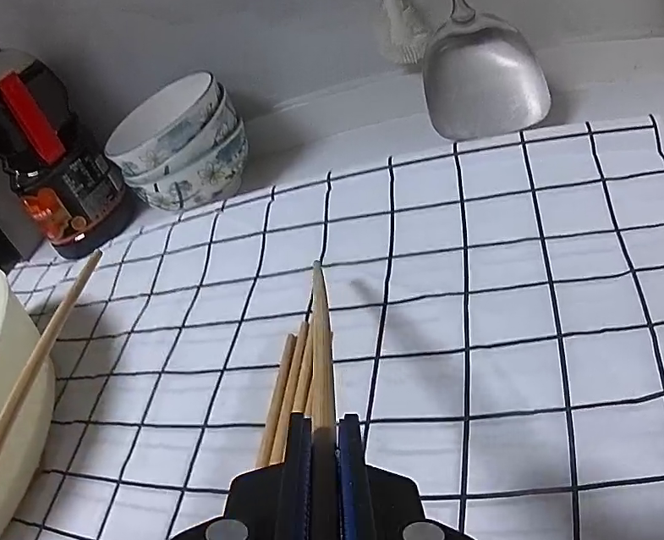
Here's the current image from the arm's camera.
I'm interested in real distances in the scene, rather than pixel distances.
point column 187, row 278 → point column 265, row 24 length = 24.1 cm.
point column 202, row 392 distance to camera = 29.3 cm.
point column 265, row 24 distance from lens = 43.4 cm.
point column 101, row 288 to point column 202, row 392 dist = 18.3 cm.
3D distance between point column 612, row 59 and point column 500, row 192 = 22.0 cm.
